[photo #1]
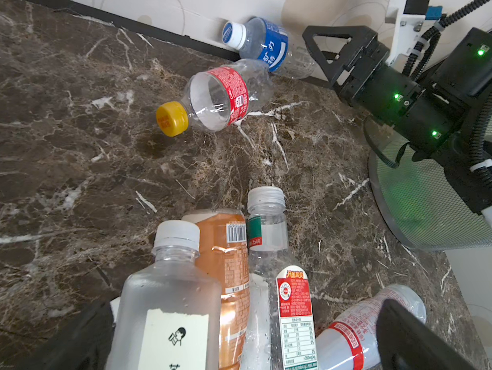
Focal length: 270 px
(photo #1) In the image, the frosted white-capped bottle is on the left.
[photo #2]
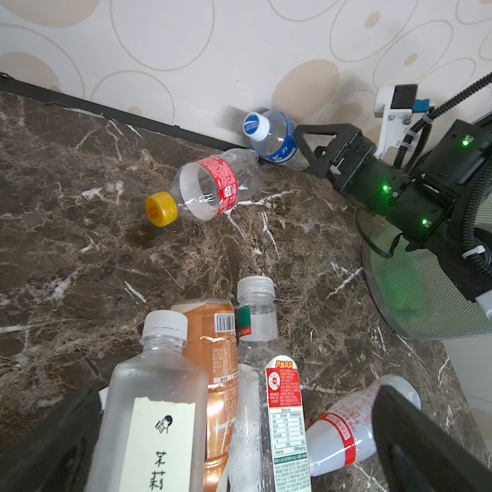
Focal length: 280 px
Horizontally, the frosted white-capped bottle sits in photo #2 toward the left.
